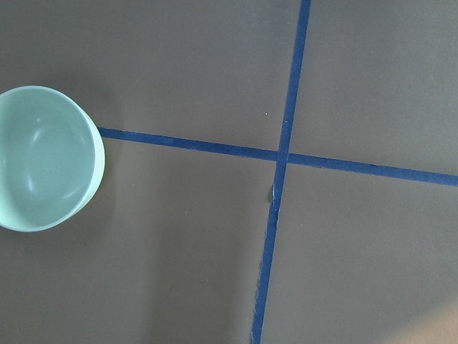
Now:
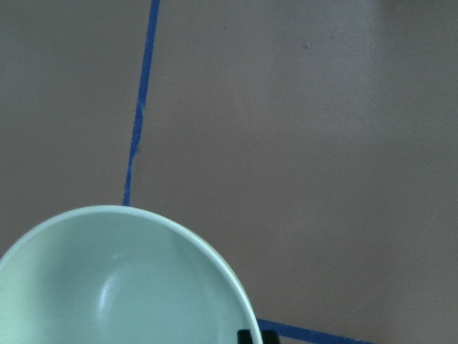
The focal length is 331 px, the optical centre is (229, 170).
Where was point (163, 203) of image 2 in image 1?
out of view
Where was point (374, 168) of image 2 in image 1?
[130, 10]
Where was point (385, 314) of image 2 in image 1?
[128, 111]
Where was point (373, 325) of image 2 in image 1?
[119, 119]
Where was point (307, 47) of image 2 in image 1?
out of view
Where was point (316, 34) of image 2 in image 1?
out of view
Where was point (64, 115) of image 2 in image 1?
out of view
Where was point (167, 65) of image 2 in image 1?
out of view
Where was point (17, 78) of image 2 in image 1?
out of view
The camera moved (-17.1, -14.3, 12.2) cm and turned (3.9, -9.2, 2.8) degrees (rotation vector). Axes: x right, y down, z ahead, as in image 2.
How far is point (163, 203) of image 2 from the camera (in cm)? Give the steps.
In image 1: out of view, so can't triangulate
Depth by eye ≈ 30.9 cm
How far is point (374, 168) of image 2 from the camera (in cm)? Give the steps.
In image 1: (130, 10)
Lens distortion: small
With the camera's turn undone = (130, 10) rotated by (-3.9, 9.2, -2.8) degrees = (181, 45)
Shift in x = 181 - 374 = -193 px
Pixels from centre = 181 - 229 = -48 px
Depth = (focal length * move right - pixels from centre * move ahead) / shift = (331 * (-17.1) - (-48) * 12.2) / (-193) = (-5660.1 - (-585.6)) / (-193) = -5074.5 / (-193) = 26.3 cm
